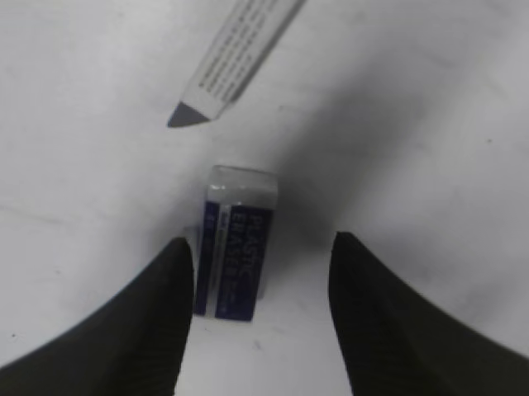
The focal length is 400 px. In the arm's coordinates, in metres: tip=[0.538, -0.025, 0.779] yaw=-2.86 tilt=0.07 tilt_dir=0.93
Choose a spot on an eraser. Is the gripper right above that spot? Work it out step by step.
Eraser: at (235, 252)
Going straight down, the gripper lands at: (262, 264)
Offset right in the picture ≈ -0.008 m
Offset up in the picture ≈ 0.004 m
Picture right, in the arm's axes = (cos(yaw), sin(yaw)) = (cos(-2.86), sin(-2.86)) = (-0.961, -0.278)
Picture up, in the arm's axes = (-sin(yaw), cos(yaw)) = (0.278, -0.961)
Move = offset right × picture right + offset up × picture up = -0.008 × (-0.961, -0.278) + 0.004 × (0.278, -0.961) = (0.009, -0.002) m
Goal = tip + move = (0.538, -0.025) + (0.009, -0.002) = (0.547, -0.027) m
Length of the move = √(0.009² + (-0.002)²) = 0.009 m
Lined up (within 0.02 m)? 0.009 < 0.02, so yes
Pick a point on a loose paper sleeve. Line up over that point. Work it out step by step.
Loose paper sleeve: at (240, 54)
Going straight down, the gripper lands at: (262, 264)
Offset right in the picture ≈ -0.004 m
Offset up in the picture ≈ 0.062 m
Picture right, in the arm's axes = (cos(yaw), sin(yaw)) = (cos(-2.86), sin(-2.86)) = (-0.961, -0.278)
Picture up, in the arm's axes = (-sin(yaw), cos(yaw)) = (0.278, -0.961)
Move = offset right × picture right + offset up × picture up = -0.004 × (-0.961, -0.278) + 0.062 × (0.278, -0.961) = (0.021, -0.058) m
Goal = tip + move = (0.538, -0.025) + (0.021, -0.058) = (0.559, -0.083) m
Length of the move = √(0.021² + (-0.058)²) = 0.062 m
Lined up before the move (within 0.02 m)? 0.062 ≥ 0.02, so no
